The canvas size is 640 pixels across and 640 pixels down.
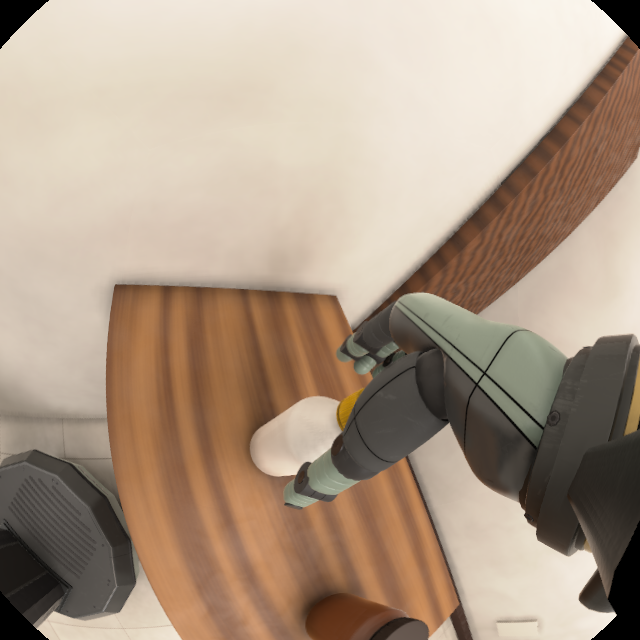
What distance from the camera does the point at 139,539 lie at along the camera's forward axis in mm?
133

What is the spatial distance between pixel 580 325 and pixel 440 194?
843 mm

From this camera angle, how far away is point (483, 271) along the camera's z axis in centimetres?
55.3

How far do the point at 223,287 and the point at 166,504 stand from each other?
310mm

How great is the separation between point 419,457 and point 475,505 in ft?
1.408

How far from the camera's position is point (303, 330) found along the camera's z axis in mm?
408

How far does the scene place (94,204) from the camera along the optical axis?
0.566 ft

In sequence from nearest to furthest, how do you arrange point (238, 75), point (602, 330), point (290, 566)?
point (238, 75) → point (290, 566) → point (602, 330)

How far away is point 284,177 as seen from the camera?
0.823ft

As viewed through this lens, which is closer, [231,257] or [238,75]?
[238,75]

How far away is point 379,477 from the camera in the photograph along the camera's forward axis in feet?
1.034

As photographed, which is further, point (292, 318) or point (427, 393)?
point (292, 318)

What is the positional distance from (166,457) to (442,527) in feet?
5.026

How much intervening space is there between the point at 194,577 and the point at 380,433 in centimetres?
26.6

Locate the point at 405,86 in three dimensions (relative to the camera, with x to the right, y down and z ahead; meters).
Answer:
(0.092, -0.251, 0.178)

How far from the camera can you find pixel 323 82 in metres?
0.163

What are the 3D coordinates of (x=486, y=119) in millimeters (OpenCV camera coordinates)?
(236, -284, 221)

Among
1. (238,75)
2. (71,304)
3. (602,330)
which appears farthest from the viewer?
(602,330)

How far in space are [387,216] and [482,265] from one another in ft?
1.103

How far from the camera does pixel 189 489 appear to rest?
7.74 inches

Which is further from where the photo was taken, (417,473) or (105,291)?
(417,473)

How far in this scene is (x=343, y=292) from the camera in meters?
0.509

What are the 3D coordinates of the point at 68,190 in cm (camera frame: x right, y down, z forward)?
(-25.8, -13.3, 14.1)
